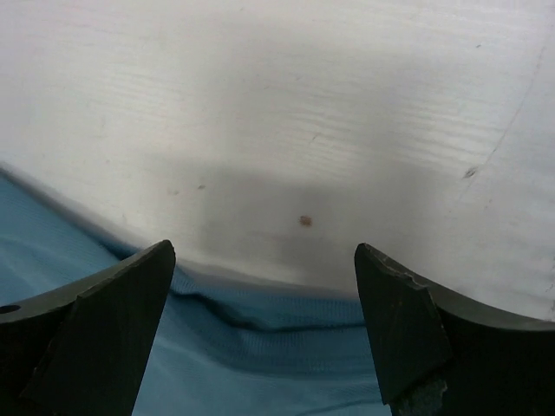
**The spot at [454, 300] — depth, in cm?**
8.4

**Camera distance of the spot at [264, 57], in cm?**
15.1

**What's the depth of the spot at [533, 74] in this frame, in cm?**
12.6

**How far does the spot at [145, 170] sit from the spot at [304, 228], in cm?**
9.0

